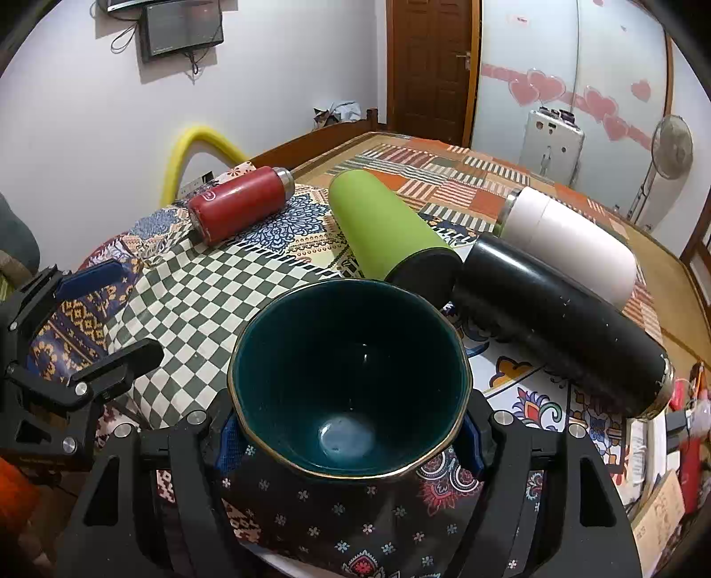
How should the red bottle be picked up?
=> Grip it around the middle of its body.
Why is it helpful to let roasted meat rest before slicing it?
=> Resting helps the meat hold on to more of its juices when it is cut.
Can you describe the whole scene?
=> A table covered in a patchwork-style cloth fills much of the view, with red, green, white and black cylindrical bottles lying on their sides. In front of them, a black gripper holds a dark teal container with its open top facing the camera. Behind the table are a brown door, pale panels decorated with pink hearts, and a fan.
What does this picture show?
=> A black gripper is holding a round, dark teal container above a table with a patterned cloth and several cylindrical bottles lying on it.
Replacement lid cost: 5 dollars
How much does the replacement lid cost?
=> 5 dollars
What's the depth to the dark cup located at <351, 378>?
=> 124 millimeters
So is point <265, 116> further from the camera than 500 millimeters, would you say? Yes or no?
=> yes
